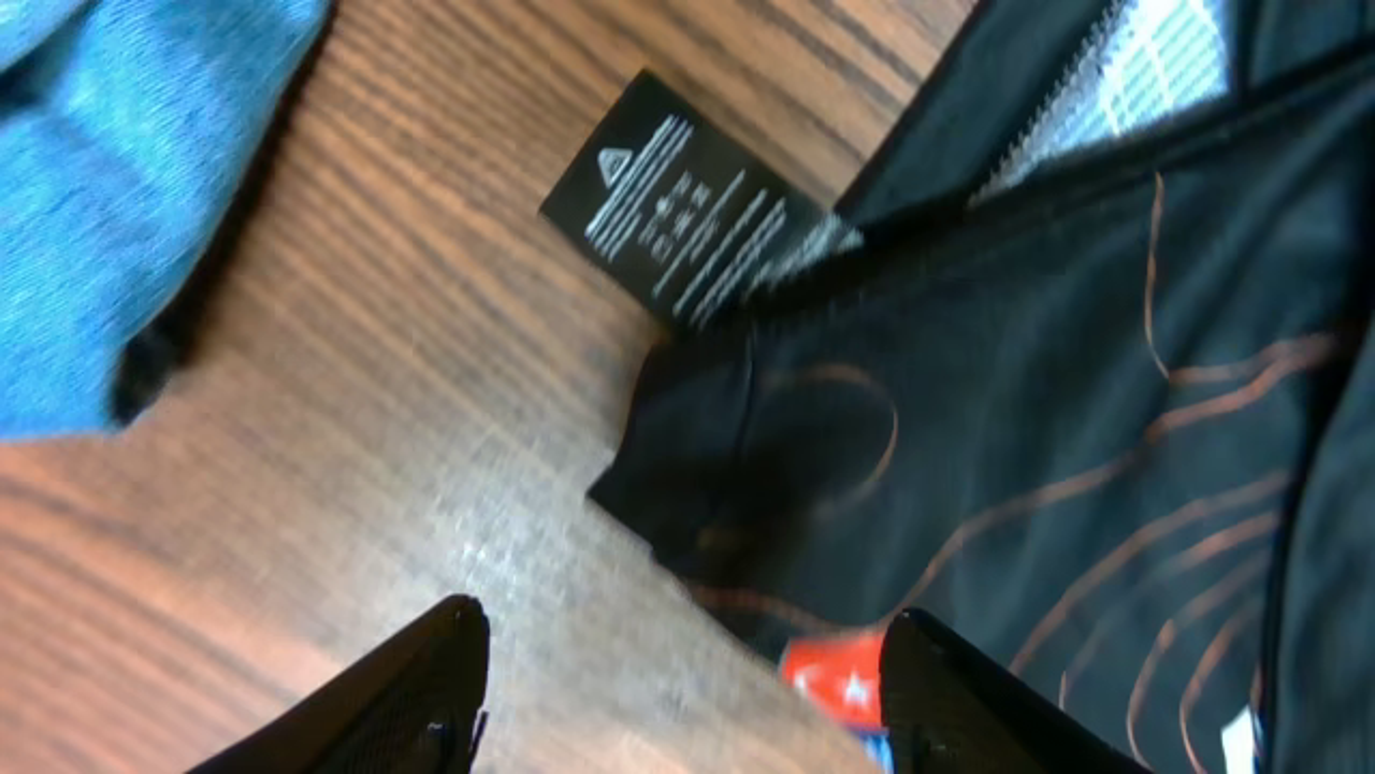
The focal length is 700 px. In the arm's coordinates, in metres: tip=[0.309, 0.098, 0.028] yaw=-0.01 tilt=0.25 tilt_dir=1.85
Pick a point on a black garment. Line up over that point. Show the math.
Black garment: pixel (1023, 433)
Spot straight below the gripper: (699, 528)
Gap right in the image ≈ 0.057 m
Gap up in the image ≈ 0.020 m
Image right, in the arm's axes = (cos(yaw), sin(yaw)) = (cos(-0.01), sin(-0.01)) = (1.000, -0.010)
Image up, in the arm's axes = (-sin(yaw), cos(yaw)) = (0.010, 1.000)
Move = gap right × image right + gap up × image up = 0.057 × (1.000, -0.010) + 0.020 × (0.010, 1.000) = (0.057, 0.019) m
Goal = tip + move = (0.309, 0.098) + (0.057, 0.019) = (0.366, 0.117) m
Length of the move = √(0.057² + 0.019²) = 0.060 m
Lined up already (within 0.02 m)? 0.060 ≥ 0.02, so no
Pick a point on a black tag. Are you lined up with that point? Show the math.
Black tag: pixel (675, 211)
Spot straight below the gripper: (699, 528)
Gap right in the image ≈ -0.005 m
Gap up in the image ≈ 0.057 m
Image right, in the arm's axes = (cos(yaw), sin(yaw)) = (cos(-0.01), sin(-0.01)) = (1.000, -0.010)
Image up, in the arm's axes = (-sin(yaw), cos(yaw)) = (0.010, 1.000)
Move = gap right × image right + gap up × image up = -0.005 × (1.000, -0.010) + 0.057 × (0.010, 1.000) = (-0.004, 0.057) m
Goal = tip + move = (0.309, 0.098) + (-0.004, 0.057) = (0.305, 0.155) m
Length of the move = √((-0.004)² + 0.057²) = 0.057 m
Lined up (within 0.02 m)? 0.057 ≥ 0.02, so no
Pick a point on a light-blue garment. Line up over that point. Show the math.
Light-blue garment: pixel (145, 82)
Spot straight below the gripper: (699, 528)
Gap right in the image ≈ -0.082 m
Gap up in the image ≈ 0.074 m
Image right, in the arm's axes = (cos(yaw), sin(yaw)) = (cos(-0.01), sin(-0.01)) = (1.000, -0.010)
Image up, in the arm's axes = (-sin(yaw), cos(yaw)) = (0.010, 1.000)
Move = gap right × image right + gap up × image up = -0.082 × (1.000, -0.010) + 0.074 × (0.010, 1.000) = (-0.081, 0.075) m
Goal = tip + move = (0.309, 0.098) + (-0.081, 0.075) = (0.228, 0.173) m
Length of the move = √((-0.081)² + 0.075²) = 0.110 m
Lined up already (within 0.02 m)? 0.110 ≥ 0.02, so no
